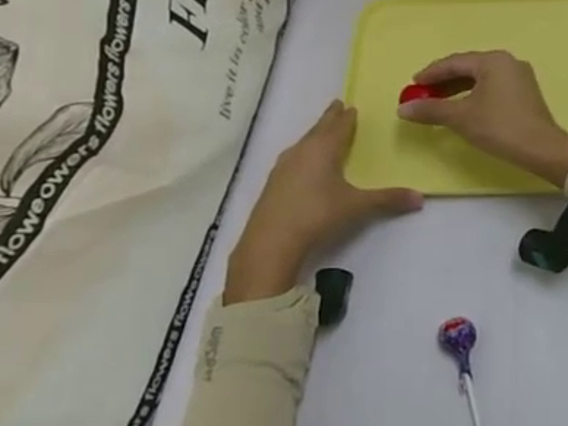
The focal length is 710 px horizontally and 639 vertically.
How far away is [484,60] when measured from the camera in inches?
18.34

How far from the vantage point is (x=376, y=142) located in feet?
1.93

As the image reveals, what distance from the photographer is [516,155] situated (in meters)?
0.44

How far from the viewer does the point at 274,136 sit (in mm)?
618

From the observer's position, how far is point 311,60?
63.9 cm

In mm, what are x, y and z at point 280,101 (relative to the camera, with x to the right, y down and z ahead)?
(-6, -106, 634)

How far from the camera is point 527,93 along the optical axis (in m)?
0.45

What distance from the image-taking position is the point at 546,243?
1.479ft

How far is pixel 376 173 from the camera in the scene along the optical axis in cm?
56.7

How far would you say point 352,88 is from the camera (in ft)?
1.99
